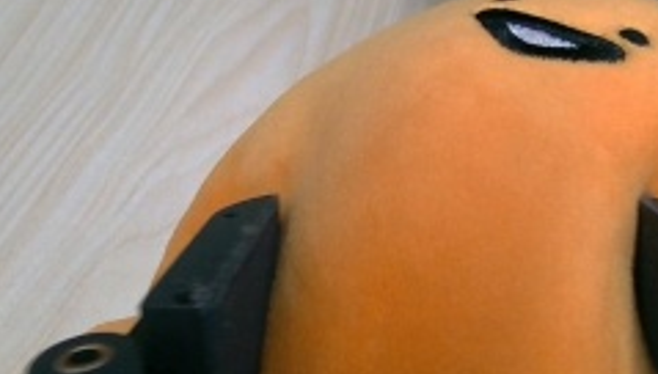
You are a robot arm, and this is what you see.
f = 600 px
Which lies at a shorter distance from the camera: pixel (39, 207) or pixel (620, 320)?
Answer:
Pixel (620, 320) is closest.
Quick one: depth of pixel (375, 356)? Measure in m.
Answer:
Looks like 0.080m.
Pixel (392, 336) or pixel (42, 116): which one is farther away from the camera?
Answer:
Pixel (42, 116), by depth.
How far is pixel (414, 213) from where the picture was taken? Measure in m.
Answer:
Somewhere near 0.084m.
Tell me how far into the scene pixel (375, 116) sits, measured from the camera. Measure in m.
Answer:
Its depth is about 0.093m.
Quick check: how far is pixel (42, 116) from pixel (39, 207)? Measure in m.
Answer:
About 0.042m.
